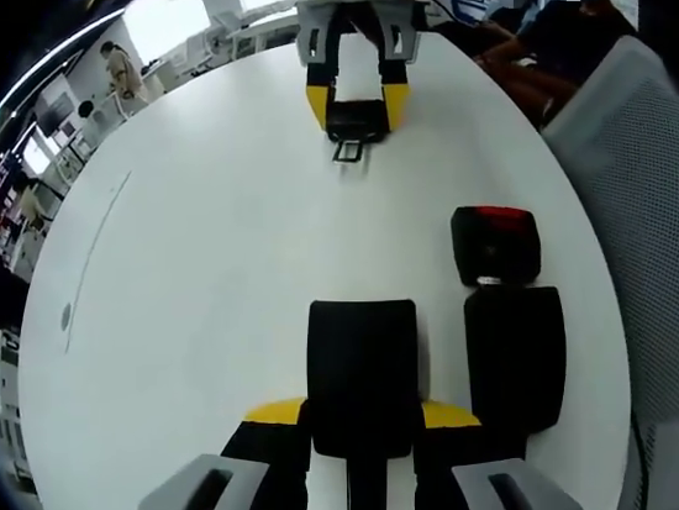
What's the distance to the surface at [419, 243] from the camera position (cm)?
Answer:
roughly 16.1 centimetres
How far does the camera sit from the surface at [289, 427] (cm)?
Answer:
roughly 7.6 centimetres
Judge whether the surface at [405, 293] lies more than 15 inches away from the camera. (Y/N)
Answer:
N
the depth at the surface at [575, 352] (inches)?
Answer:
roughly 4.2 inches
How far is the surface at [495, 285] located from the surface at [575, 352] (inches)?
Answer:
roughly 3.1 inches
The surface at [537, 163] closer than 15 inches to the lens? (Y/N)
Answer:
Y
